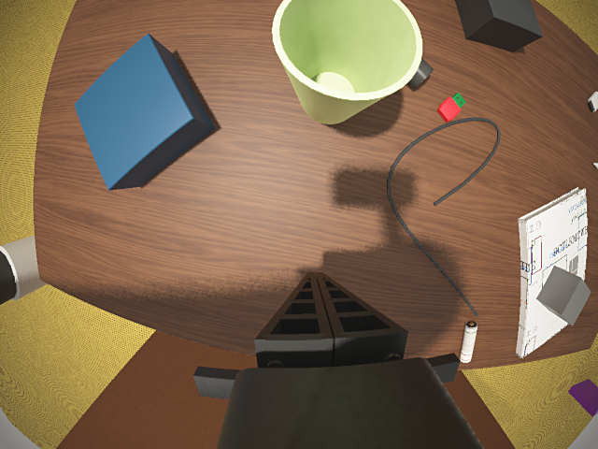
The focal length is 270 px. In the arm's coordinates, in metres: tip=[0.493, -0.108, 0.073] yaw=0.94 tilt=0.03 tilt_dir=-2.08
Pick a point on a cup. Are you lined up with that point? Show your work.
Cup: at (346, 52)
Going straight down, the gripper lands at: (312, 250)
Offset right in the picture: about 0.025 m
Offset up in the picture: about 0.153 m
Picture right, in the arm's axes = (cos(yaw), sin(yaw)) = (cos(0.94), sin(0.94)) = (0.590, 0.808)
Picture up, in the arm's axes = (-sin(yaw), cos(yaw)) = (-0.808, 0.590)
Move = offset right * picture right + offset up * picture up = 0.025 * (0.590, 0.808) + 0.153 * (-0.808, 0.590) = (-0.109, 0.110) m
Goal = tip + move = (0.493, -0.108) + (-0.109, 0.110) = (0.384, 0.002) m
Length of the move = sqrt((-0.109)^2 + 0.110^2) = 0.155 m
Lined up (within 0.02 m)? 0.155 >= 0.02, so no
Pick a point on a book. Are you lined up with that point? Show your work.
Book: at (544, 251)
Going straight down, the gripper lands at: (312, 250)
Offset right in the picture: about 0.264 m
Offset up in the picture: about -0.009 m
Picture right, in the arm's axes = (cos(yaw), sin(yaw)) = (cos(0.94), sin(0.94)) = (0.590, 0.808)
Picture up, in the arm's axes = (-sin(yaw), cos(yaw)) = (-0.808, 0.590)
Move = offset right * picture right + offset up * picture up = 0.264 * (0.590, 0.808) + (-0.009) * (-0.808, 0.590) = (0.163, 0.208) m
Goal = tip + move = (0.493, -0.108) + (0.163, 0.208) = (0.656, 0.100) m
Length of the move = sqrt(0.163^2 + 0.208^2) = 0.264 m
Lined up (within 0.02 m)? 0.264 >= 0.02, so no
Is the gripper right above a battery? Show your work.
Battery: at (468, 341)
Going straight down, the gripper lands at: (312, 250)
Offset right in the picture: about 0.172 m
Offset up in the picture: about -0.107 m
Picture right, in the arm's axes = (cos(yaw), sin(yaw)) = (cos(0.94), sin(0.94)) = (0.590, 0.808)
Picture up, in the arm's axes = (-sin(yaw), cos(yaw)) = (-0.808, 0.590)
Move = offset right * picture right + offset up * picture up = 0.172 * (0.590, 0.808) + (-0.107) * (-0.808, 0.590) = (0.188, 0.076) m
Goal = tip + move = (0.493, -0.108) + (0.188, 0.076) = (0.681, -0.032) m
Length of the move = sqrt(0.188^2 + 0.076^2) = 0.203 m
Lined up (within 0.02 m)? 0.203 >= 0.02, so no
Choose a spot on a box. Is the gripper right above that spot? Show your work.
Box: at (140, 115)
Going straight down, the gripper lands at: (312, 250)
Offset right in the picture: about -0.126 m
Offset up in the picture: about 0.115 m
Picture right, in the arm's axes = (cos(yaw), sin(yaw)) = (cos(0.94), sin(0.94)) = (0.590, 0.808)
Picture up, in the arm's axes = (-sin(yaw), cos(yaw)) = (-0.808, 0.590)
Move = offset right * picture right + offset up * picture up = -0.126 * (0.590, 0.808) + 0.115 * (-0.808, 0.590) = (-0.167, -0.034) m
Goal = tip + move = (0.493, -0.108) + (-0.167, -0.034) = (0.326, -0.142) m
Length of the move = sqrt((-0.167)^2 + (-0.034)^2) = 0.170 m
Lined up (within 0.02 m)? 0.170 >= 0.02, so no
